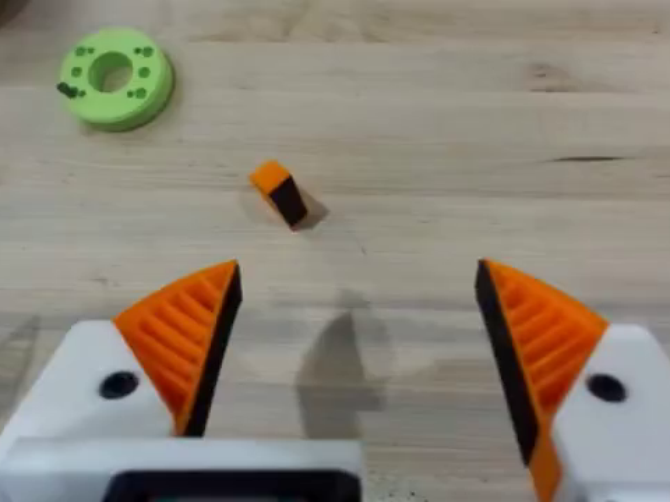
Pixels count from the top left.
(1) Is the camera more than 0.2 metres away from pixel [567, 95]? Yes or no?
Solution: yes
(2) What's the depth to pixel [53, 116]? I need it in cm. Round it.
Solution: around 44 centimetres
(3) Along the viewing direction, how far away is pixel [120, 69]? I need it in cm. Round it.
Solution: around 44 centimetres
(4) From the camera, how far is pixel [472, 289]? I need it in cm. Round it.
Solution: around 38 centimetres
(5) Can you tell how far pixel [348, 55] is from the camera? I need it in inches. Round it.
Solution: around 17 inches
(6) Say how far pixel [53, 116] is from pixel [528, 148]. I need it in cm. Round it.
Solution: around 39 centimetres
